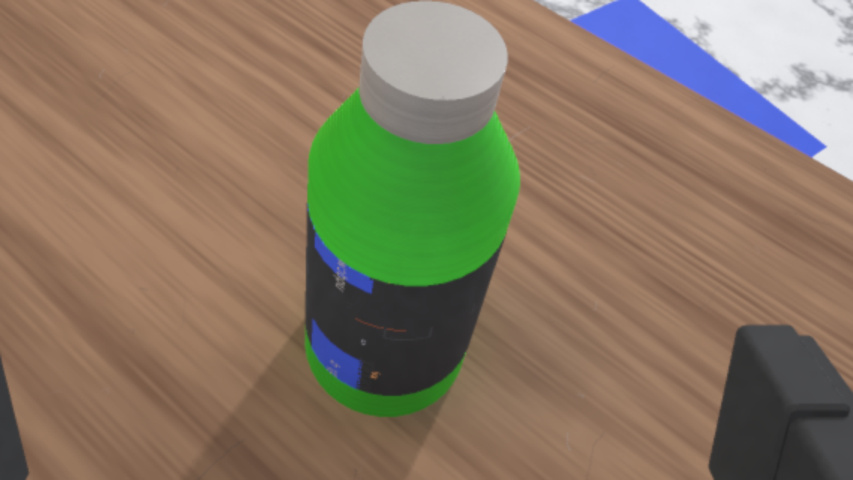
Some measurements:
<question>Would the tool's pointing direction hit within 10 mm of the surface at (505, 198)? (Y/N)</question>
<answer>N</answer>
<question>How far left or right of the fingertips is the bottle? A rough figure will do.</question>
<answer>right: 5 mm</answer>
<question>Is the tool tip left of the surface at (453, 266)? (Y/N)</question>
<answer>Y</answer>
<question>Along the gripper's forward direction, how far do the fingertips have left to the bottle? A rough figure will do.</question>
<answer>roughly 66 mm</answer>
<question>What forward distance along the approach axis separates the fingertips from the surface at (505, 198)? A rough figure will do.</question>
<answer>roughly 77 mm</answer>
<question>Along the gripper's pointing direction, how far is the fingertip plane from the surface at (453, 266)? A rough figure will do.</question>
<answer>roughly 70 mm</answer>
